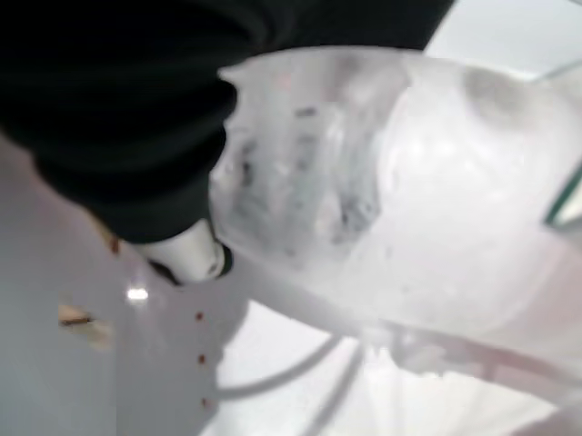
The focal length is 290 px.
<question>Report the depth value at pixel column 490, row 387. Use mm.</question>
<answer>89 mm.</answer>
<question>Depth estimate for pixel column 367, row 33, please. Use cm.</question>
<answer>It's roughly 6.5 cm from the lens.</answer>
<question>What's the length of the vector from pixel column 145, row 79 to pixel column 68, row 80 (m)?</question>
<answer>Estimated: 0.010 m.</answer>
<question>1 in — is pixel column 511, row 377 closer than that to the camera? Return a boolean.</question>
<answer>false</answer>
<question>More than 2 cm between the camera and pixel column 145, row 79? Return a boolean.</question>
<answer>true</answer>
